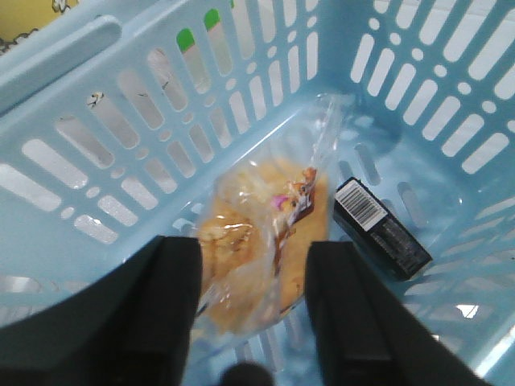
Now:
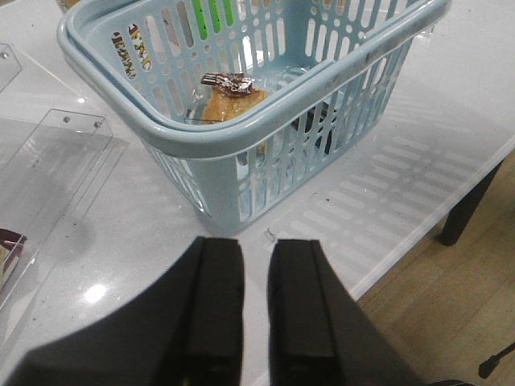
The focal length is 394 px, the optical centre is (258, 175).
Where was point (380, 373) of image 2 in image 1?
on the gripper
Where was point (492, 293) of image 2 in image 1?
out of view
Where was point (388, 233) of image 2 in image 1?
out of view
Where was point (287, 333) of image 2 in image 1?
on the gripper
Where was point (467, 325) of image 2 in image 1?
hidden
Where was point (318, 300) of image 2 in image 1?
on the gripper
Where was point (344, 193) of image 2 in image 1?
hidden
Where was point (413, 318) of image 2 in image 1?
hidden
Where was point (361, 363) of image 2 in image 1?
on the gripper
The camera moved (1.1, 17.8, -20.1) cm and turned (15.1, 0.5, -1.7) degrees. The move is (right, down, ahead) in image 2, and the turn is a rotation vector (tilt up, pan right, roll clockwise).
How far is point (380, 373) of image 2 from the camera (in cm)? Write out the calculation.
Same point in image 1: it moves with the camera, so can't triangulate
Estimated depth ≈ 6.6 cm
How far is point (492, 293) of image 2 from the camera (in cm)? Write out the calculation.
Same point in image 1: out of view, so can't triangulate
Estimated depth ≈ 109.7 cm
